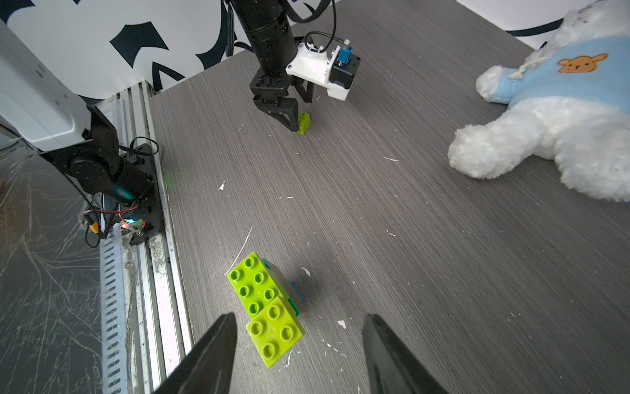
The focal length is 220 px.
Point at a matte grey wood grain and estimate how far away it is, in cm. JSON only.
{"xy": [489, 267], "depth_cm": 27.3}
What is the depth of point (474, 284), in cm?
26.9
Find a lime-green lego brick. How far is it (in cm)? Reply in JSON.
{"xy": [274, 329], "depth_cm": 15.9}
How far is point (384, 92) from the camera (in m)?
0.420
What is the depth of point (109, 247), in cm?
38.9
